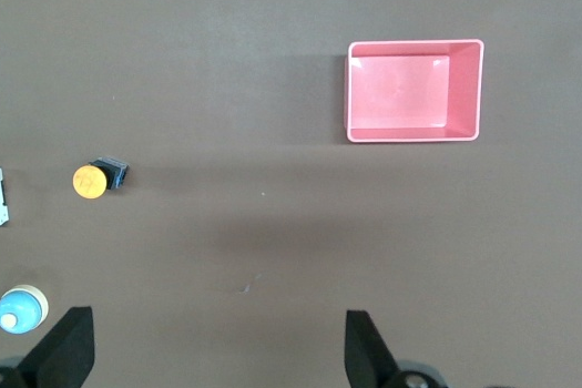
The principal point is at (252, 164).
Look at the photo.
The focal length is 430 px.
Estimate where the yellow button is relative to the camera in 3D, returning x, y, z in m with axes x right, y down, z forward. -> -0.189, 0.018, 0.494
